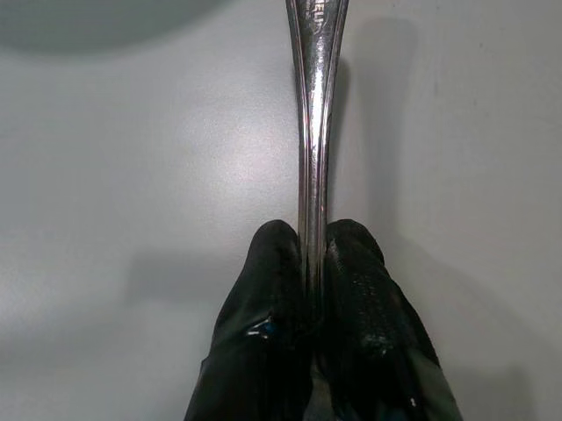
So how much further back is the point at (329, 89) than the point at (259, 292), then in inches? Answer: By about 1.1 inches.
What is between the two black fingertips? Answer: A shiny metal utensil handle
How far does the point at (322, 237) lie from the point of view of this shot in inches? Answer: Estimated at 3.4 inches.
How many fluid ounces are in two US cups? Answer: 16 fluid ounces
Tell which is farther away: the point at (98, 143) or the point at (298, 63). Answer: The point at (98, 143) is further.
Tell me how far into the scene the point at (323, 381) sits, measured from the camera. I need it in inches. Answer: It's 3.0 inches away.
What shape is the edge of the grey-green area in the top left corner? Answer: Curved, like part of a circle
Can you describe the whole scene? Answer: Two black, shiny gripper fingers reach up from the bottom of the photo and hold a silver metal utensil handle between them. Behind them is a plain pale surface with soft shadows and a bright glare, and part of a rounded grey-green area shows in the top left corner.
